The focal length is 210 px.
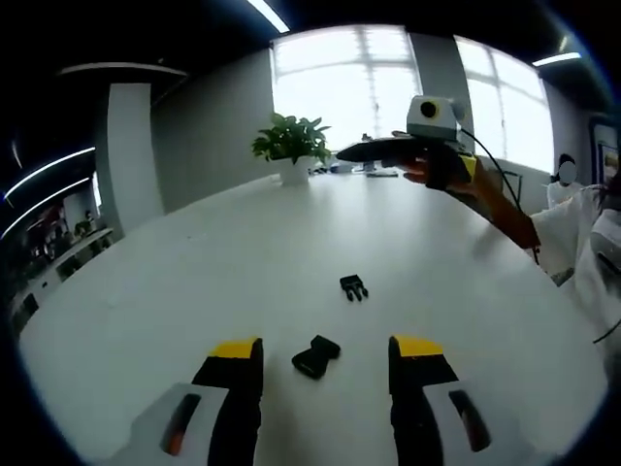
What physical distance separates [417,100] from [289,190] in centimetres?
63.2

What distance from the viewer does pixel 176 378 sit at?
4.12 inches

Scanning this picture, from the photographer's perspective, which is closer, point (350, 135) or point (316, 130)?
point (316, 130)

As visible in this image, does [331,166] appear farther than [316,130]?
Yes

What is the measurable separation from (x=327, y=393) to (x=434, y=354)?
0.068 m

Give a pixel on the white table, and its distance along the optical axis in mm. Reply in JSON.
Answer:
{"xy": [194, 281], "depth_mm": 237}

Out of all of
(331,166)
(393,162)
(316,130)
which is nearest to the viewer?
(393,162)

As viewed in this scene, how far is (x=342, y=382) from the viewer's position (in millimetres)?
108

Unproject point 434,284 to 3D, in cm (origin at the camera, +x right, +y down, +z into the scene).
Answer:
(11.6, 4.1, 18.2)

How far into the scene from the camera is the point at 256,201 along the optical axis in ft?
2.211

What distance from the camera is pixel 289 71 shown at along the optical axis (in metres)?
1.814

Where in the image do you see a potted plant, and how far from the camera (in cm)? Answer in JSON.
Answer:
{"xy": [288, 147], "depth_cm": 84.3}

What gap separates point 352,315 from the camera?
0.540 feet

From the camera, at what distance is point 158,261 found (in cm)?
30.7

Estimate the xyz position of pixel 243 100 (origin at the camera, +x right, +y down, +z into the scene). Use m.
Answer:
(-0.933, -1.770, 1.949)

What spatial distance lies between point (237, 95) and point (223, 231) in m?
2.508

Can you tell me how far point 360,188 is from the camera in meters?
0.661

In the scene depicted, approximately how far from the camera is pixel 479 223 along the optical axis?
0.995 feet

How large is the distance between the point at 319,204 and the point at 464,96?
251.8 cm
